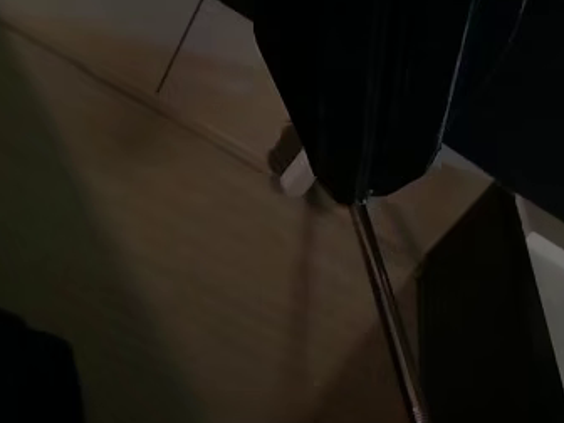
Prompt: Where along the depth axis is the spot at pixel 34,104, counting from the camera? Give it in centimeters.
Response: 86.8

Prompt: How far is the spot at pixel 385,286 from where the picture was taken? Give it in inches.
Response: 23.3

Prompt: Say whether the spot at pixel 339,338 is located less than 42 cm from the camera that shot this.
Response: No.

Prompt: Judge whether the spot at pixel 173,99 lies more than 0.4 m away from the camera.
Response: Yes.

